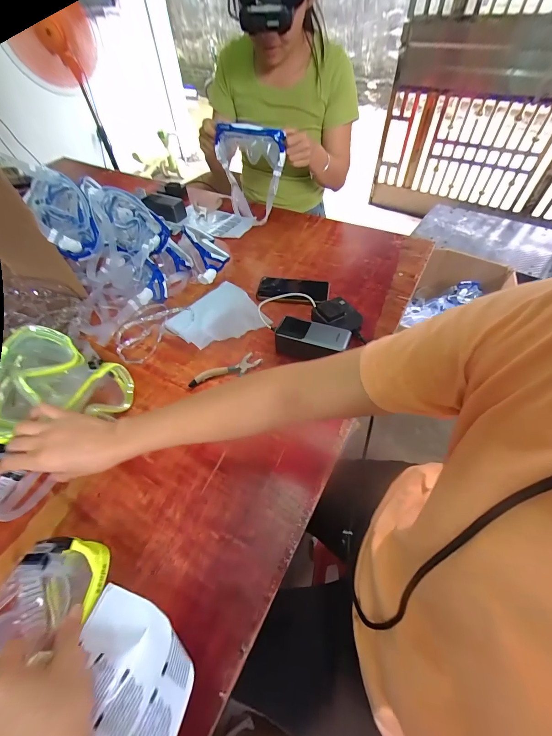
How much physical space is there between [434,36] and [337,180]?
158.1 cm

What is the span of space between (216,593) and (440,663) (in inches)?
8.98

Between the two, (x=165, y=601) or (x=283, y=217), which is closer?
(x=165, y=601)

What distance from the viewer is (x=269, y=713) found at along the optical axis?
1.336ft

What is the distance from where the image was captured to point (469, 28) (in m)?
1.650

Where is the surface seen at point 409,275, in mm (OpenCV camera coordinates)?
(310, -218, 688)

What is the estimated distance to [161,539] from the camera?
38.0cm

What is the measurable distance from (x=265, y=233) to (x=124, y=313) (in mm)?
461

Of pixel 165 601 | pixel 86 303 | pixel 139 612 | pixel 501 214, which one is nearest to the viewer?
pixel 139 612

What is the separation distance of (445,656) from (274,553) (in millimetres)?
193

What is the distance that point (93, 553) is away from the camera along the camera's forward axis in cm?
31.9

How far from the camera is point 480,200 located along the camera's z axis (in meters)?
2.056

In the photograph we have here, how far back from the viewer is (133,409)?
0.502 m

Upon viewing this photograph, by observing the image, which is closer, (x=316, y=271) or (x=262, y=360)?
(x=262, y=360)

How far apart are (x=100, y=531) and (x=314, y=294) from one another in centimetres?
56.4

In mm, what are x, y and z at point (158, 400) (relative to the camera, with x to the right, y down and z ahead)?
(-203, 55, 512)

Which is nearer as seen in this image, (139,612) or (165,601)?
(139,612)

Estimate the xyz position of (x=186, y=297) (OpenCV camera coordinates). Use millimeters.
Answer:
(-206, -165, 681)

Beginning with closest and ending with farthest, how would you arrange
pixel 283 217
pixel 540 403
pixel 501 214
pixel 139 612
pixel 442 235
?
pixel 540 403 → pixel 139 612 → pixel 283 217 → pixel 442 235 → pixel 501 214

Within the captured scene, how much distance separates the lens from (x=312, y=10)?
26.60 inches

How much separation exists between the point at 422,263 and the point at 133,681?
83.4 centimetres

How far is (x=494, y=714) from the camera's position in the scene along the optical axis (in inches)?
6.70

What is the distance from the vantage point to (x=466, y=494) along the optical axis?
0.213 m
